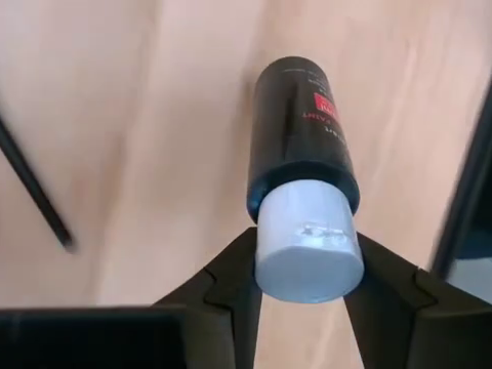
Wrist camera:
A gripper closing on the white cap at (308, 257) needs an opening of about 2.4 cm.
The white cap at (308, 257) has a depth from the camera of 7.6 cm.
